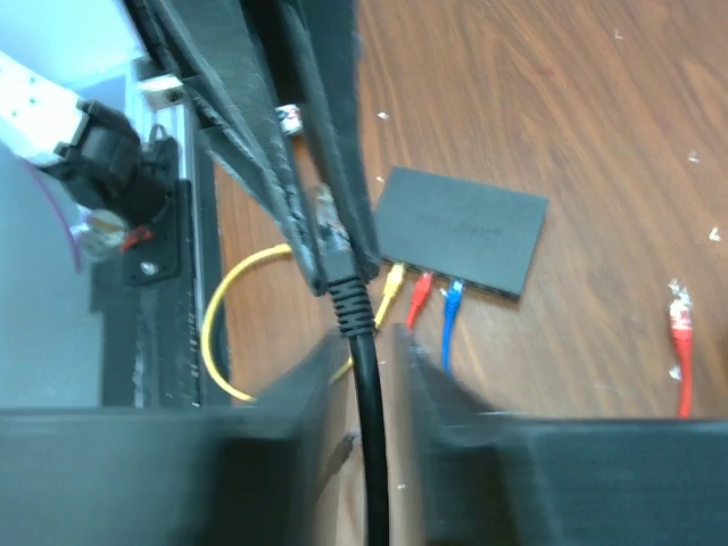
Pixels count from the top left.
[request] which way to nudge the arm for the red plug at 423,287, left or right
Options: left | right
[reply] right
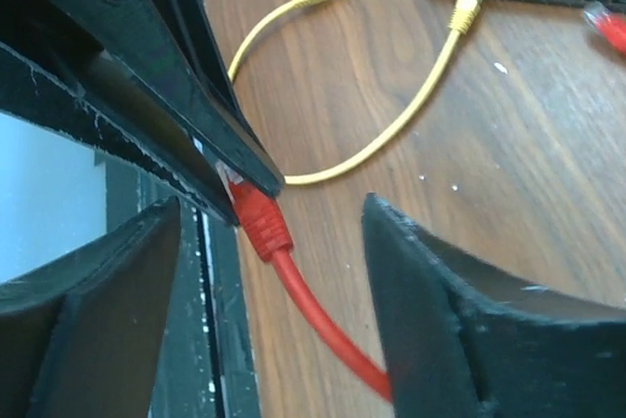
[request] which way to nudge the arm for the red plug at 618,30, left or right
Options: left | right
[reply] right
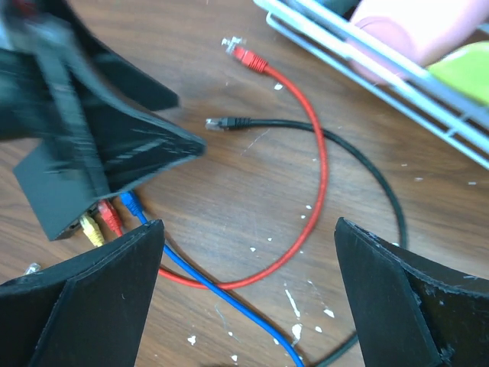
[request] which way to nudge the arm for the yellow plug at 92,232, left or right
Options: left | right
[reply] left
